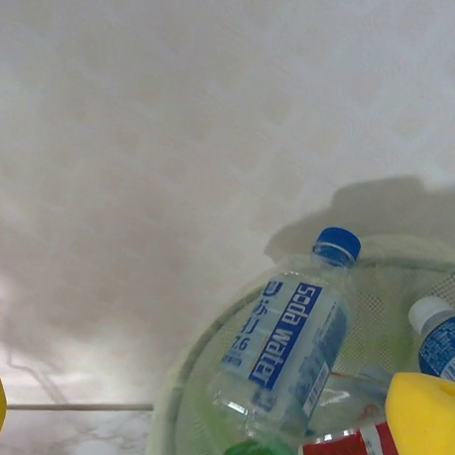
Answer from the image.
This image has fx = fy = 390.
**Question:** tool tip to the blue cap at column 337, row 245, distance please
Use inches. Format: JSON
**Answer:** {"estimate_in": 8.5}

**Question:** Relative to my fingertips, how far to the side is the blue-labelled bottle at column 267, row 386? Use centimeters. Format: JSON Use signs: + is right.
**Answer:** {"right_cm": 4.2}

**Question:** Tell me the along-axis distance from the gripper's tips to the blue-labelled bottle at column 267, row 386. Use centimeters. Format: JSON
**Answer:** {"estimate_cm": 10.2}

